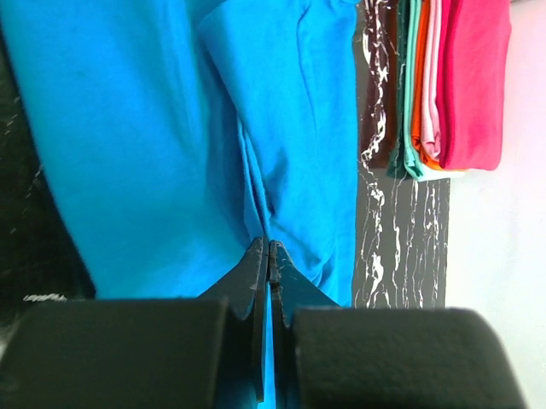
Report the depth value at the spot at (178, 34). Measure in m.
0.147 metres
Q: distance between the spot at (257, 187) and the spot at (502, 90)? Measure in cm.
46.4 centimetres
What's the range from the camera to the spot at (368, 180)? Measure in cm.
31.8 centimetres
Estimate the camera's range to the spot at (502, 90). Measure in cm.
46.4 centimetres
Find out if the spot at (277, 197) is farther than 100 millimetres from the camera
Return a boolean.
True
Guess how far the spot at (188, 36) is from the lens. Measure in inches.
6.0 inches
